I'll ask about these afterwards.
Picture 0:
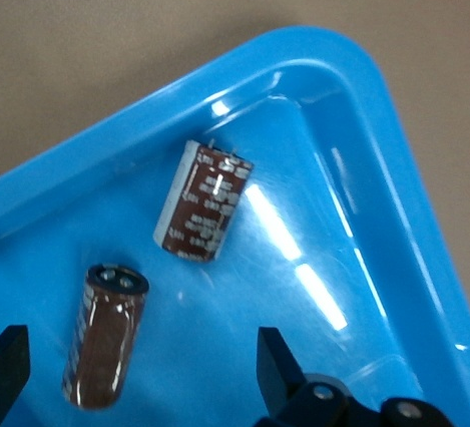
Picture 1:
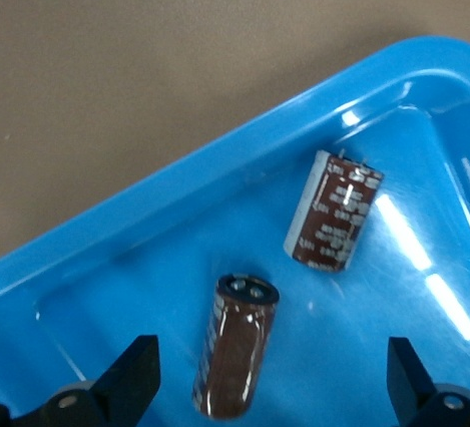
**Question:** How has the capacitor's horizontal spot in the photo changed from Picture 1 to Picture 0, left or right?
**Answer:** Left.

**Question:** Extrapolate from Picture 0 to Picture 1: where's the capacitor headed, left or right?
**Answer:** Right.

